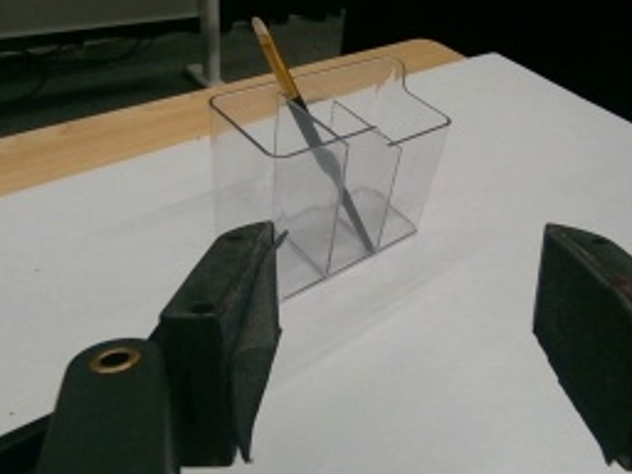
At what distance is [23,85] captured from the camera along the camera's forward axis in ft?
5.809

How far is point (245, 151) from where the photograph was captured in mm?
252

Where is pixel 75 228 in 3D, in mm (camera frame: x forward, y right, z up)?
(337, -146, 5)

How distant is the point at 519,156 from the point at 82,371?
1.468 ft

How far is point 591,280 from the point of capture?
8.0 cm

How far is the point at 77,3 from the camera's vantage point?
153.8 cm

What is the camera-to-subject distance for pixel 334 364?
0.918 ft

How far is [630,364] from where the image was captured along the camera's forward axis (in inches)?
2.75

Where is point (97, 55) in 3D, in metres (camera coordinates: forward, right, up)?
(1.972, -0.775, 0.648)

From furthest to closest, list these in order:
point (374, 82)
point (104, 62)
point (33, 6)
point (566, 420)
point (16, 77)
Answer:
1. point (104, 62)
2. point (16, 77)
3. point (33, 6)
4. point (374, 82)
5. point (566, 420)

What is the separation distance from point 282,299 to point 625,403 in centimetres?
24.5

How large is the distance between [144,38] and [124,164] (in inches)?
76.30

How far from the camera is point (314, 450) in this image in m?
0.243

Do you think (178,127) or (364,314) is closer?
(364,314)

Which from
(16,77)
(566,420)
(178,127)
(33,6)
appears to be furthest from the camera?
(16,77)

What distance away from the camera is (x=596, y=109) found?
53.9 centimetres

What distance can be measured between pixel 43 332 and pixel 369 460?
17.3 centimetres

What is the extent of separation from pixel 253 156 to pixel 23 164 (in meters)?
0.246

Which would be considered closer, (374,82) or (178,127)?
(374,82)

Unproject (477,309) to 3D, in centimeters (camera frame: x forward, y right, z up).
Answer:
(31.7, 9.8, -4.4)

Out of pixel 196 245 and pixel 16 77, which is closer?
pixel 196 245

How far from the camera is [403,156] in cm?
29.6

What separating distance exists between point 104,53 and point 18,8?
53.6 centimetres
